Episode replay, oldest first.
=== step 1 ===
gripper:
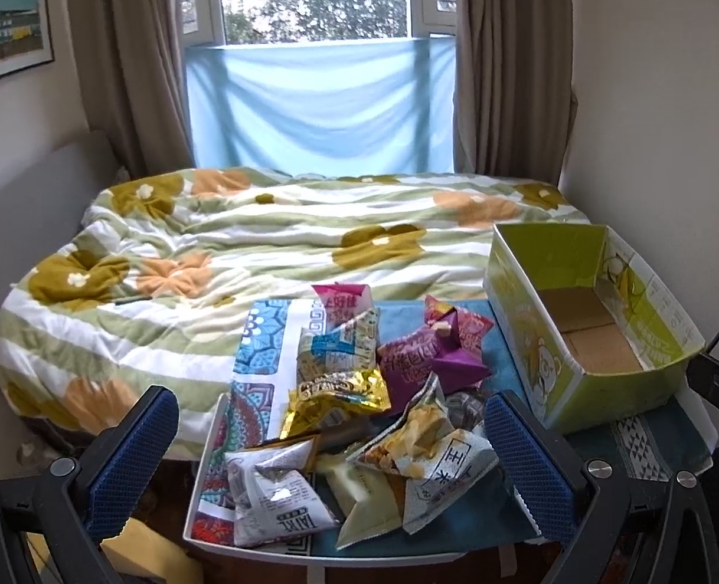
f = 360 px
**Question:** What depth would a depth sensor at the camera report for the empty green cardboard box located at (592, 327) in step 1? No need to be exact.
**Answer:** about 20 inches

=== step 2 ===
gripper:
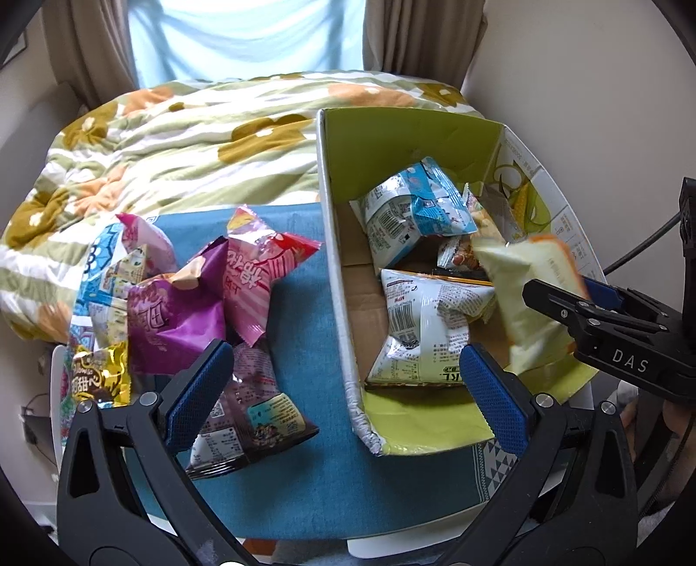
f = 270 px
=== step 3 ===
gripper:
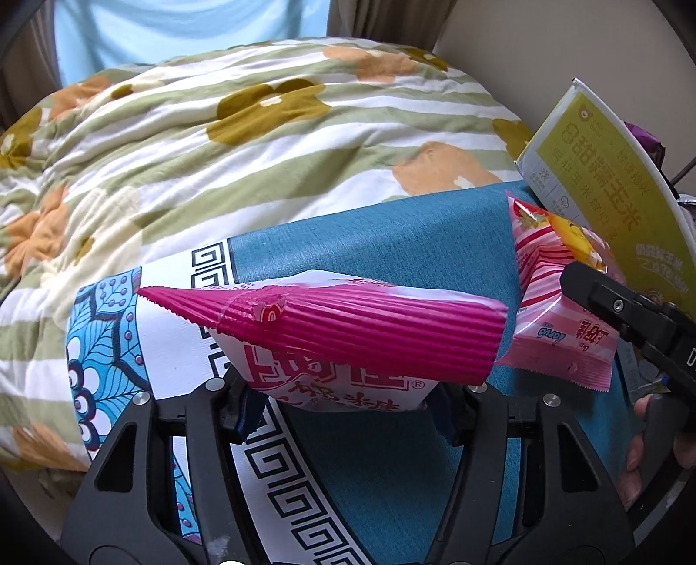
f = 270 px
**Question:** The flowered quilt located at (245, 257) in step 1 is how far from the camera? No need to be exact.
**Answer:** about 40 inches

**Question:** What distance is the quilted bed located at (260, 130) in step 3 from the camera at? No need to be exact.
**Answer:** about 16 inches

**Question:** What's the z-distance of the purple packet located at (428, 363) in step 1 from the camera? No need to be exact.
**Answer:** about 15 inches

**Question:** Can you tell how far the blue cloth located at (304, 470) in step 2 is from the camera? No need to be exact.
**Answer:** about 7 inches

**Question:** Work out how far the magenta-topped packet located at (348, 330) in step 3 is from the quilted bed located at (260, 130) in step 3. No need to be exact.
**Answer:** about 18 inches

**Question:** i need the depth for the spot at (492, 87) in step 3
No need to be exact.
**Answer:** about 32 inches

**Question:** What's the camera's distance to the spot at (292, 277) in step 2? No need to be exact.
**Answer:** about 11 inches

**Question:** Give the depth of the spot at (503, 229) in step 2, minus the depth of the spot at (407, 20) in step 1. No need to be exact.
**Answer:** -38 inches

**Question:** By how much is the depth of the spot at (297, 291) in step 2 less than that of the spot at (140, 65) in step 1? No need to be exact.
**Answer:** 30 inches

